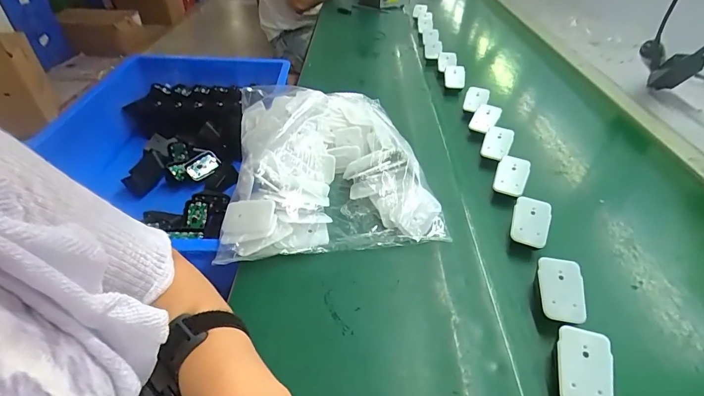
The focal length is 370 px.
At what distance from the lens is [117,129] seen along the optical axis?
783 mm

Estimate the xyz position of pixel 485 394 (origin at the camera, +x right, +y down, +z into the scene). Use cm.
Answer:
(12.1, 17.8, 33.5)

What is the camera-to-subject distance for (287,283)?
1.389 feet

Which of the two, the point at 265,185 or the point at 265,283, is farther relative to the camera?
the point at 265,185

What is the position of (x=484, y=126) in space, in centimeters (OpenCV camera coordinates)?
(23.6, -12.8, 66.0)

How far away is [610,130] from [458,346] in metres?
0.686

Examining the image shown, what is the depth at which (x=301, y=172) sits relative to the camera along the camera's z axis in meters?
0.510

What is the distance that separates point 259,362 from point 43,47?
7.722ft

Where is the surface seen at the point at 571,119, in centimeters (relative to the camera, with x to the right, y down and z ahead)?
(52.1, -18.6, 87.8)

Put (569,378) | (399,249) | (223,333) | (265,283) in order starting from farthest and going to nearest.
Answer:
(399,249), (265,283), (569,378), (223,333)

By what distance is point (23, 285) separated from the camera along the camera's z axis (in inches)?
7.05

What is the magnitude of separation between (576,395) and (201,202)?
0.595 meters

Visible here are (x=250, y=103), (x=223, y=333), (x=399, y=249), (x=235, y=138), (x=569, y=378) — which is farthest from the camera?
(x=235, y=138)

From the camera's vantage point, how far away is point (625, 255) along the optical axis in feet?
1.497

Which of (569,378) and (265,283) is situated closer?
(569,378)

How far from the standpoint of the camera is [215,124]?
2.513 feet

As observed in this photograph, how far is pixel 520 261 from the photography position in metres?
0.457

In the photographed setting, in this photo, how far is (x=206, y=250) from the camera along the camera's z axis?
0.454 metres

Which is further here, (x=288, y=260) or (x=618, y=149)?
(x=618, y=149)

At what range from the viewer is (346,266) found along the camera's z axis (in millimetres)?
446

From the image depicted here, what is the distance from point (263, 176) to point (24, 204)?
0.303 meters

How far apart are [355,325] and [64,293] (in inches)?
10.53

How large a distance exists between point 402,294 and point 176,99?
2.275 feet
